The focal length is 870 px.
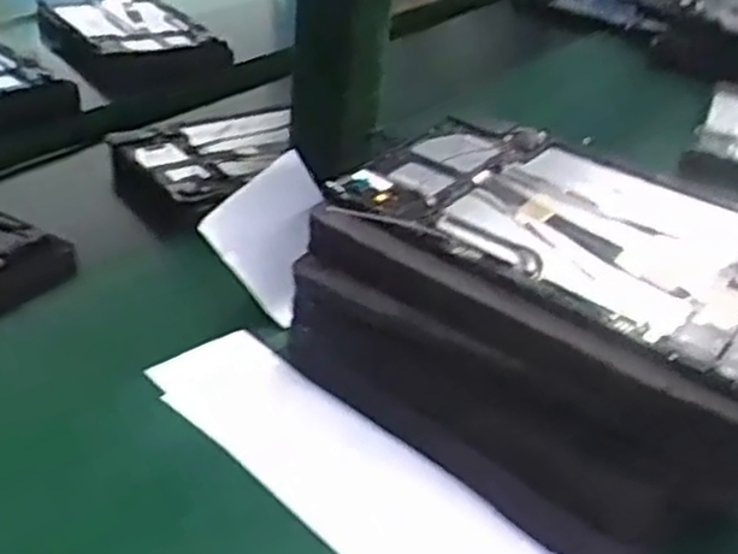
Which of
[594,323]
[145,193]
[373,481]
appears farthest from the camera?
[145,193]

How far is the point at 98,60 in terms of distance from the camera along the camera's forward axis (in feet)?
3.111

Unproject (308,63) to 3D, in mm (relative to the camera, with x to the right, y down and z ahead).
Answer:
(-36, -128, 531)

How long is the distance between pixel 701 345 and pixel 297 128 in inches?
11.17

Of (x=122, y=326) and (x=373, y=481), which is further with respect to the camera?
(x=122, y=326)

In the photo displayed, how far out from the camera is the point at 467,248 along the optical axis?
1.468 feet

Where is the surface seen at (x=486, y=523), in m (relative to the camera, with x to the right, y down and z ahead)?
(0.062, 0.130, 0.451)

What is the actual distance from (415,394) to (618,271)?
122 millimetres

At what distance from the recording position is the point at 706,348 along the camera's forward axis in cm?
39.6

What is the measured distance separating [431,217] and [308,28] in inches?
5.79

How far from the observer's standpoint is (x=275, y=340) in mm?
561

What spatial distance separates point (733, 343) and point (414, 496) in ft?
0.609

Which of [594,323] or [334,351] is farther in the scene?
[334,351]

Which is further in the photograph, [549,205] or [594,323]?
[549,205]

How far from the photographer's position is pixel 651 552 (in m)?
0.421

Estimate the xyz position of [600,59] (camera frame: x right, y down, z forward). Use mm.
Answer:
(308, -288, 1192)

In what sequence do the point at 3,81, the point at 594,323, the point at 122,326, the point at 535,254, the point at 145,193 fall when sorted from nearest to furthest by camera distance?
the point at 594,323 → the point at 535,254 → the point at 122,326 → the point at 145,193 → the point at 3,81

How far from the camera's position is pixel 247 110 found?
875 millimetres

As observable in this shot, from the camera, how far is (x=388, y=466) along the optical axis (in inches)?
19.27

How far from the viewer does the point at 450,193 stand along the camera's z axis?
1.612 feet

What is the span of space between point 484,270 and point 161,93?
668 millimetres

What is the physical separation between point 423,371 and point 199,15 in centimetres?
84.0

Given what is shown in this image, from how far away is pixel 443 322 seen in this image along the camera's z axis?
1.431 feet
